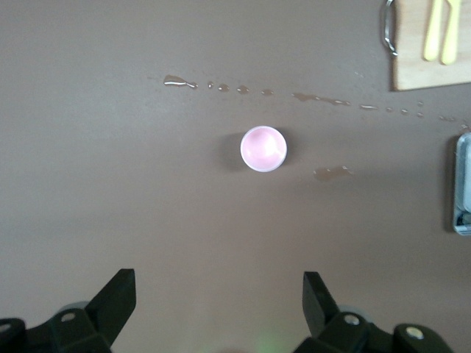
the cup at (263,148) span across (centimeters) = 8
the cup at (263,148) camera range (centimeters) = 53
